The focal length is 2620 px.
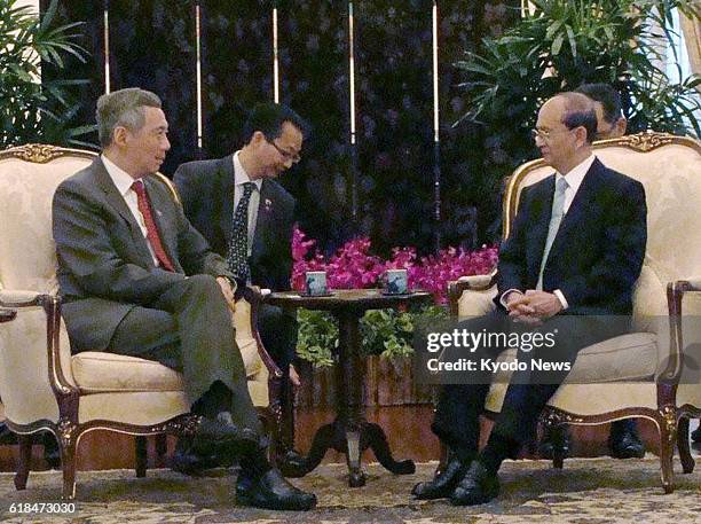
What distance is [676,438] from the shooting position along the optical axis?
8172 mm

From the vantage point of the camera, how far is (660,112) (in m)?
12.1

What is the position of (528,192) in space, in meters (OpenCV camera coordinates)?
(0.59, -0.23, 8.71)

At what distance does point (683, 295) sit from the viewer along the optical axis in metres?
8.09

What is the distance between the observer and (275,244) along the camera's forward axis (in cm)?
970

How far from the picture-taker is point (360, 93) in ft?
48.1

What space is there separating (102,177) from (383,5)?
21.5 ft

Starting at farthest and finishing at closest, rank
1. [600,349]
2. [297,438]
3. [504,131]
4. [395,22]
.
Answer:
1. [395,22]
2. [504,131]
3. [297,438]
4. [600,349]

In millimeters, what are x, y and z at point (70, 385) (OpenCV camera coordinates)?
(-816, 360, 7637)

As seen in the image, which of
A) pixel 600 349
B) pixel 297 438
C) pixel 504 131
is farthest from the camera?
pixel 504 131

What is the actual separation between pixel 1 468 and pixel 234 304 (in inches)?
56.5

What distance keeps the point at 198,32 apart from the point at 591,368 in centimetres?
699

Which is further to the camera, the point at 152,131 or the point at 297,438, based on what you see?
the point at 297,438

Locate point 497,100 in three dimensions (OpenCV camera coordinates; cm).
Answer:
(69, -76, 1230)

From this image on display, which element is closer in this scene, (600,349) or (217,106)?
(600,349)

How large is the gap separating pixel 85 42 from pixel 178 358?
6.64 meters

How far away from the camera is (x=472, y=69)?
12.3 metres

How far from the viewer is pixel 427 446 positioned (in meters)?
10.00

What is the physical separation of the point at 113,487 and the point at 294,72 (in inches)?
255

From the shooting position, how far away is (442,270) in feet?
42.4

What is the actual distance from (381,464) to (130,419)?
1397mm

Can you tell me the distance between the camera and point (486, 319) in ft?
27.5

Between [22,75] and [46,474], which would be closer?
[46,474]
